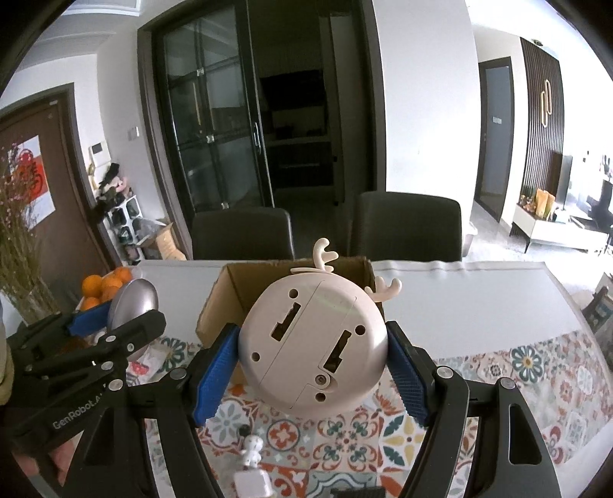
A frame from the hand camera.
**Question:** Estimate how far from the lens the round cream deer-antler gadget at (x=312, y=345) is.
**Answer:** About 9.4 centimeters

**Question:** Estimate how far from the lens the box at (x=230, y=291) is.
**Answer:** About 38.3 centimeters

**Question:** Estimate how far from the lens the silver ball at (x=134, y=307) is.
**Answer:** About 12.3 centimeters

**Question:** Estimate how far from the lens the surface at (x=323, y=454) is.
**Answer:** About 24.7 centimeters

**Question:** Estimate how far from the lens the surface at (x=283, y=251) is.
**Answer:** About 67.1 centimeters

